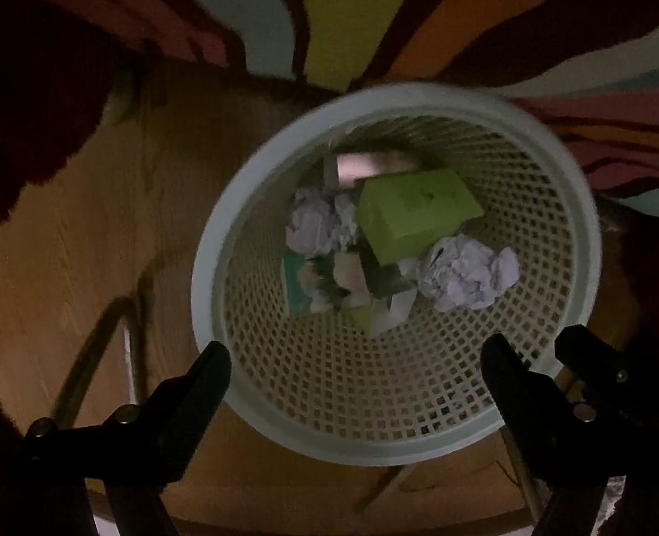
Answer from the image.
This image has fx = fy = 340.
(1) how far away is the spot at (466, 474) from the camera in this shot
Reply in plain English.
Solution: Looks like 62.1cm.
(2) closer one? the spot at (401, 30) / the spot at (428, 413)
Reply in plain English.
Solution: The spot at (401, 30) is closest.
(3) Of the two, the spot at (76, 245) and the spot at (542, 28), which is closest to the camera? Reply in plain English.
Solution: The spot at (542, 28) is nearer.
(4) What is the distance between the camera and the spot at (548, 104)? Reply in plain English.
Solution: Estimated at 11.9cm.
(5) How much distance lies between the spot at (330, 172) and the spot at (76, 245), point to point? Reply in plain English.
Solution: They're about 35.5cm apart.
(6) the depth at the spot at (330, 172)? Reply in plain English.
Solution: The spot at (330, 172) sits about 29.1cm away.
